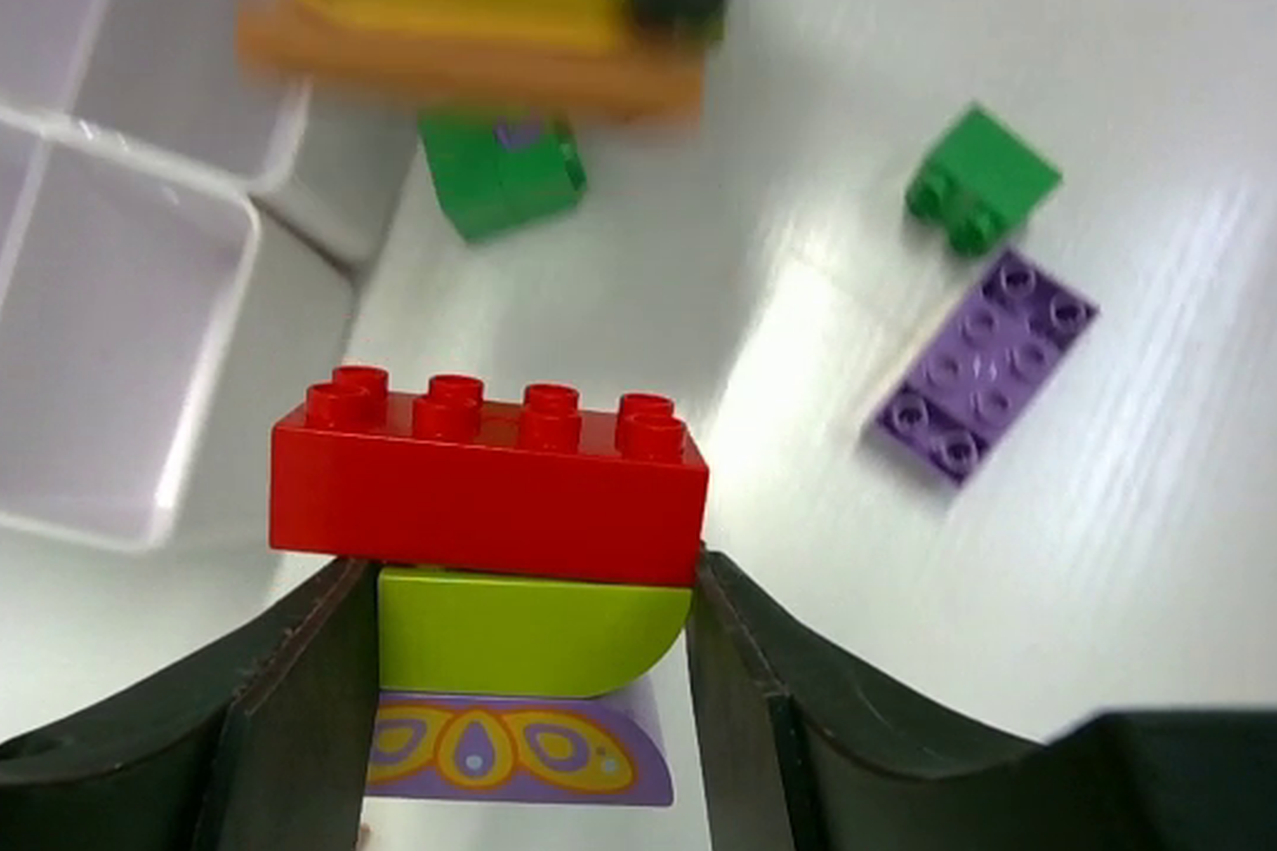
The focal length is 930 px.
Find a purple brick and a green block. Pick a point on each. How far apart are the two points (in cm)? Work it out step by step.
Purple brick: pixel (1009, 331), depth ≈ 25.2 cm
Green block: pixel (978, 182), depth ≈ 24.6 cm
Gap across the image ≈ 4.0 cm
Depth gap = 25.2 - 24.6 = 0.6 cm
Total distance = √(gap across the image² + depth gap²) = √(4.0² + 0.6²) = 4.0 cm
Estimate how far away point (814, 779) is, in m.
0.072
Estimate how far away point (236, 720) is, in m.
0.083
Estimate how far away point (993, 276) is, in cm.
25.5
